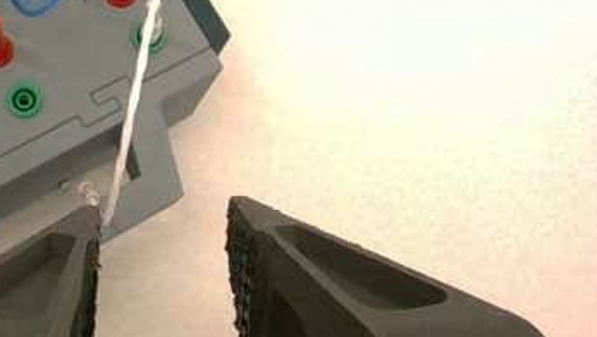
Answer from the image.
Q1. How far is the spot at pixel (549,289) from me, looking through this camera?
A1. roughly 41.7 cm

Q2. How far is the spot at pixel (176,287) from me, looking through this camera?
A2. roughly 35.7 cm

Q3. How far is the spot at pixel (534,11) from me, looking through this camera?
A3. roughly 44.9 cm

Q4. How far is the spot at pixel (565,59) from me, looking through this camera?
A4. roughly 44.8 cm

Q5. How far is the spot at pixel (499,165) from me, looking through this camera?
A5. roughly 42.3 cm

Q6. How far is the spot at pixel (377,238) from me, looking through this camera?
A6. roughly 39.4 cm

